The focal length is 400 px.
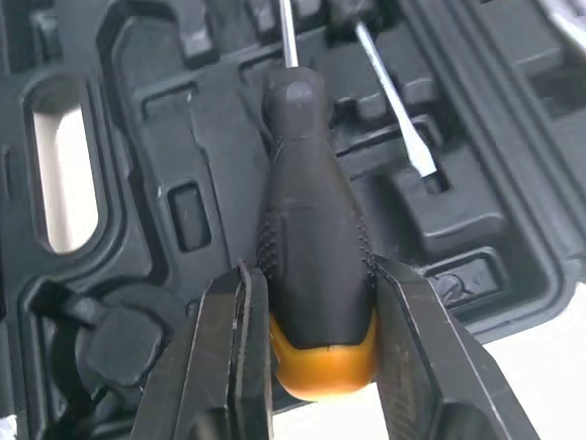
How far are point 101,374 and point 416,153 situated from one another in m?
0.14

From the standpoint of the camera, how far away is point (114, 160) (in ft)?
0.51

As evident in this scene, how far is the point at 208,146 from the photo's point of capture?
15.9 centimetres

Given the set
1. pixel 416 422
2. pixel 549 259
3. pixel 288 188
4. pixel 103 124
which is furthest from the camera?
pixel 103 124

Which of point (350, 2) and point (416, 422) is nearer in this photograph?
point (416, 422)

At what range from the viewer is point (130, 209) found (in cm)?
14.8

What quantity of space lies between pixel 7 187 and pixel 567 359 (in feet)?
0.73

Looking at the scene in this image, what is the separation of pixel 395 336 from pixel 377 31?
0.14 metres

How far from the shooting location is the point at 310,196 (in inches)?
3.58

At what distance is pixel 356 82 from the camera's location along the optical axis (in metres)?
0.16

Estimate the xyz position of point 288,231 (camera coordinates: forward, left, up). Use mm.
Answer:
(88, 1, -3)

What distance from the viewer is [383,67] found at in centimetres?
15.8

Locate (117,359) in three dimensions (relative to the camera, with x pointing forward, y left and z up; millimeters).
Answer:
(131, 59, -47)

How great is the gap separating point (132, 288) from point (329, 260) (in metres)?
0.09

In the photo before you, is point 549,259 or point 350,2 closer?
point 549,259

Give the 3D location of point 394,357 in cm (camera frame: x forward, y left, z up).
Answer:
(7.3, -1.9, -2.6)

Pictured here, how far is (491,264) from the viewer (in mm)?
145

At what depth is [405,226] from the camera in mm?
146

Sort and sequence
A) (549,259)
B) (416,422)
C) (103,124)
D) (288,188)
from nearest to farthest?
(416,422) → (288,188) → (549,259) → (103,124)

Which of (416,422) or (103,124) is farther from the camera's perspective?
(103,124)

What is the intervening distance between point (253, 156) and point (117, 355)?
86mm

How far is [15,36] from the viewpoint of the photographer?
0.18 metres

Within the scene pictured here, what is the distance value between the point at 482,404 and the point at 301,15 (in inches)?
6.53
